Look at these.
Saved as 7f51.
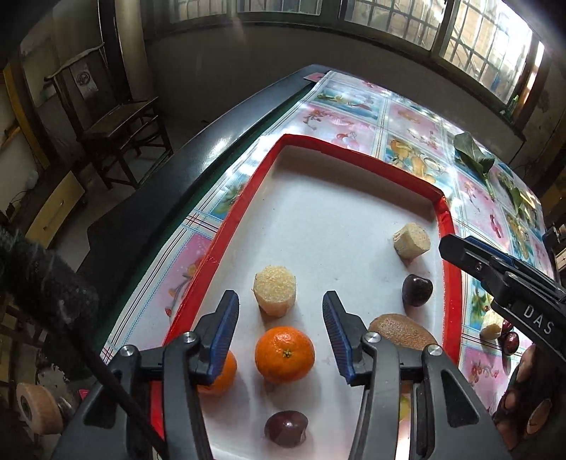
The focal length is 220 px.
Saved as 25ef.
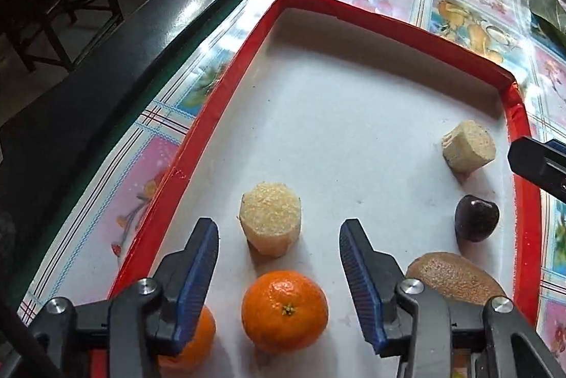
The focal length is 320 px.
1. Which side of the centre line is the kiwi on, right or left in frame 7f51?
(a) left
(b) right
b
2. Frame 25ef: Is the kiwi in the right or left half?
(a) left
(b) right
b
